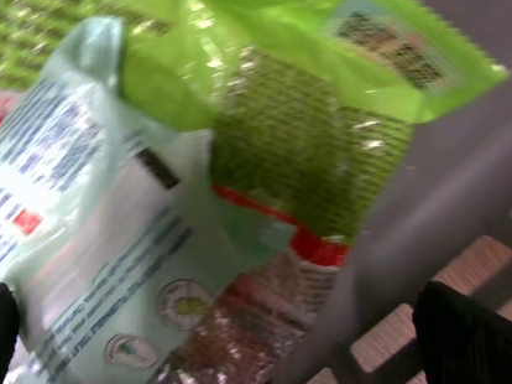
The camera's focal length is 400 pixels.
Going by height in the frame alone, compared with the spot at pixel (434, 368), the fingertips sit higher.
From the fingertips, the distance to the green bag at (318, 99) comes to 0.056 meters.
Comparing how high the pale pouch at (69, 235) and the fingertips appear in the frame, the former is higher.
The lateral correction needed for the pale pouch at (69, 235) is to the left.
